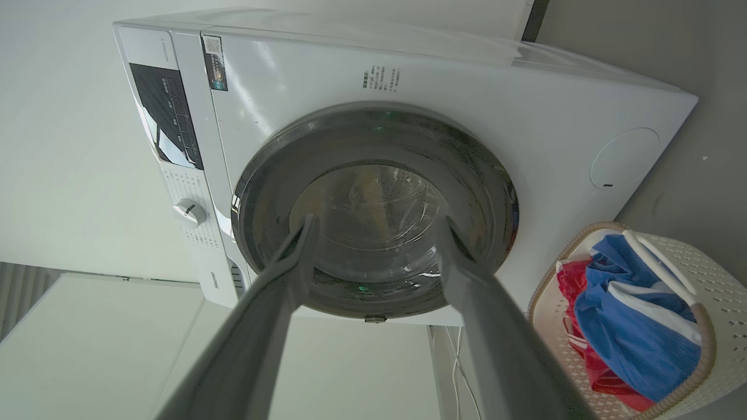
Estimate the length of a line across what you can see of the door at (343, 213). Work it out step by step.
Actual span ≈ 45.6 cm
Endpoints: (233, 217), (517, 209)
Span in pixels = √((517 − 233)² + (217 − 209)²) = 284 px
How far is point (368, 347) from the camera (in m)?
1.374
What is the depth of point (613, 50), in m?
0.591
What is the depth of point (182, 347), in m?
1.253
